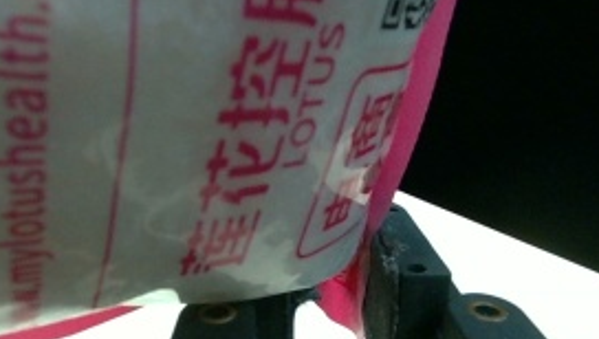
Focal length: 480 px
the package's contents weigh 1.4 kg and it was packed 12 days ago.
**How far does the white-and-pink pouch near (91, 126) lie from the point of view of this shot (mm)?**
around 47 mm

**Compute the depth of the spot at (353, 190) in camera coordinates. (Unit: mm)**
around 73 mm

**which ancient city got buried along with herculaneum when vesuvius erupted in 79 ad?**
pompeii was buried in that eruption too.

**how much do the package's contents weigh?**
1.4 kg

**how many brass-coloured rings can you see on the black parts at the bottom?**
there are two brass-coloured rings.

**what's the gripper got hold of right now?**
it's holding or touching a white plastic package with pink printing and a pink edge.

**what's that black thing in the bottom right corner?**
it's part of the black gripper.

